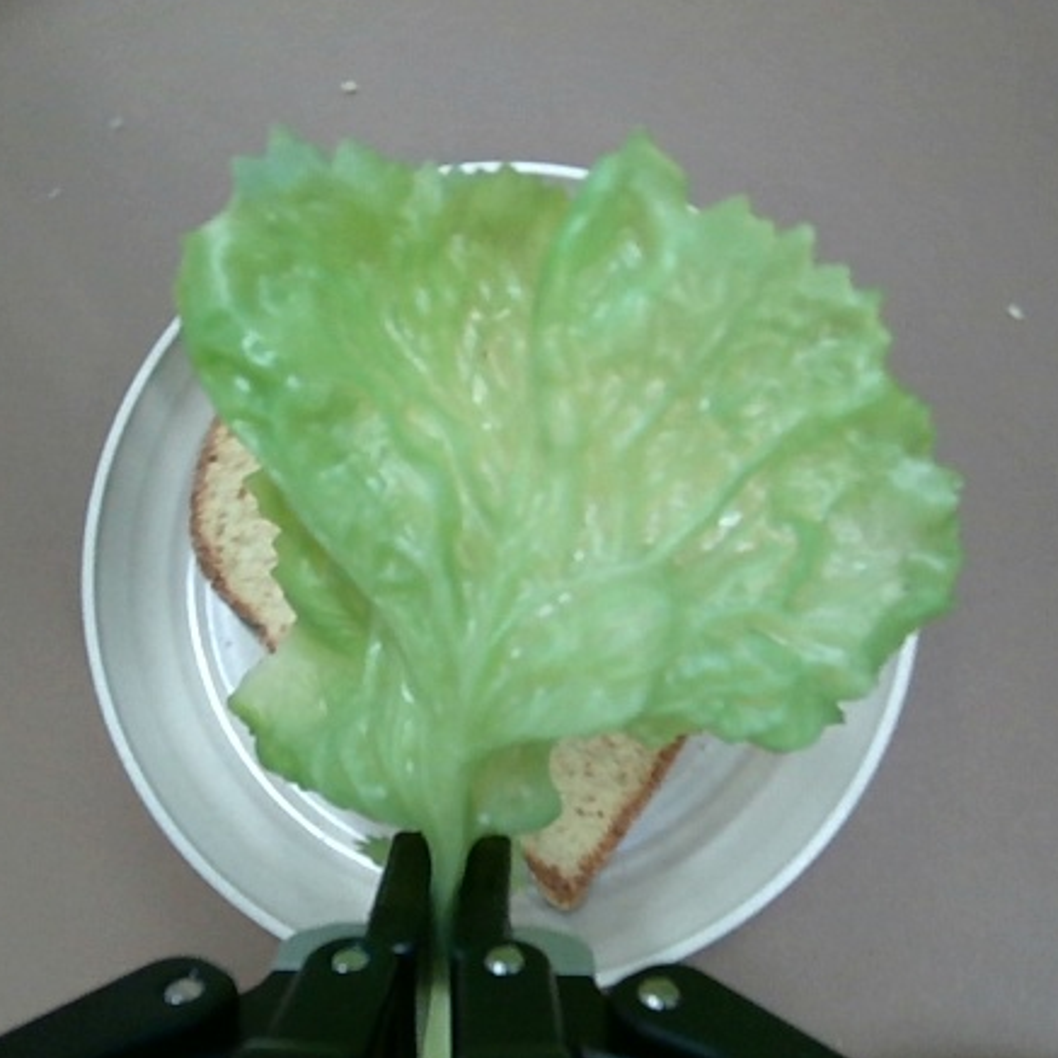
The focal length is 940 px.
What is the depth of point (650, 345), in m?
0.13
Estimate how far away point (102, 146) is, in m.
0.27
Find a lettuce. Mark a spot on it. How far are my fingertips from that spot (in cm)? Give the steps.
Where the fingertips would meet: at (454, 894), depth ≈ 16.4 cm
Lettuce: at (599, 475), depth ≈ 12.7 cm
Ahead = object depth − fingertip depth = 12.7 − 16.4 = -3.7 cm
Right of the fingertips ≈ 2.2 cm
Down from the fingertips ≈ -7.0 cm
Straight-line distance = √(ahead² + right² + down²) = √((-3.7)² + 2.2² + (-7.0)²) = 8.2 cm
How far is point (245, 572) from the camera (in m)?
0.23
